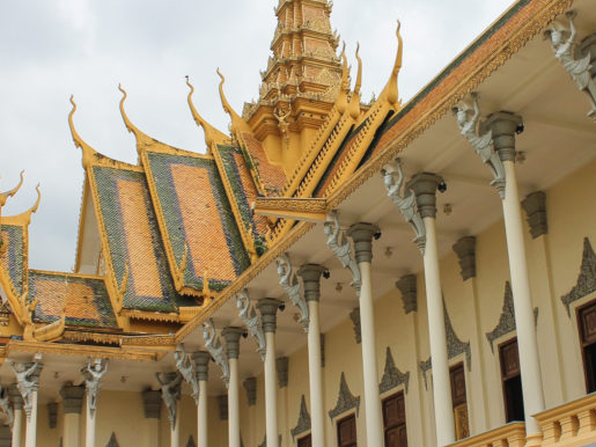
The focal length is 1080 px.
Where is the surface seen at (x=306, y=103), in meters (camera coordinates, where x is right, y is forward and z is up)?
(0.19, 25.08, 2.77)

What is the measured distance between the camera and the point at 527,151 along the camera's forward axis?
1118 cm

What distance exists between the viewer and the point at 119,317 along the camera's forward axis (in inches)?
790

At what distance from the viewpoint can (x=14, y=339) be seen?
1782 centimetres

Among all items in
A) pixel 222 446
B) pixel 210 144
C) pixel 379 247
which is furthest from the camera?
pixel 210 144

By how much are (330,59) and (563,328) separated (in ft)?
53.5

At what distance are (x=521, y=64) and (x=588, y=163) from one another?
2.56 meters

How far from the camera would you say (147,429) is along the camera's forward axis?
2025 centimetres

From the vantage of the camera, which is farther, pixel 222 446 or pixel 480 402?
pixel 222 446

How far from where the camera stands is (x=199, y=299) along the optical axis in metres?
20.7

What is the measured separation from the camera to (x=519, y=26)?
8.94m

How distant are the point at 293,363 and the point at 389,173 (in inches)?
285

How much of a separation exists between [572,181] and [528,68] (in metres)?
2.69

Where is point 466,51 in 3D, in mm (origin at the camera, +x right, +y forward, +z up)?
(2242, 14232, 2283)

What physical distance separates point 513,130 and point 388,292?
17.9 feet

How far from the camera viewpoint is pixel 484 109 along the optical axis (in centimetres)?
995

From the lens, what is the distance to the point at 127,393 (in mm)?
20493

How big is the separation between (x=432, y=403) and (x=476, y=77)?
225 inches

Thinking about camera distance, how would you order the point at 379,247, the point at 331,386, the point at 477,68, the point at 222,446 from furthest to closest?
the point at 222,446 > the point at 331,386 > the point at 379,247 > the point at 477,68

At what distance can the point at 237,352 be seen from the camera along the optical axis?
53.4 feet

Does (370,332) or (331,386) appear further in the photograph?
(331,386)

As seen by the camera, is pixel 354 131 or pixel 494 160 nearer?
pixel 494 160

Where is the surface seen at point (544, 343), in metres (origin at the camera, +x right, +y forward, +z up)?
(2.75, 11.89, -1.34)
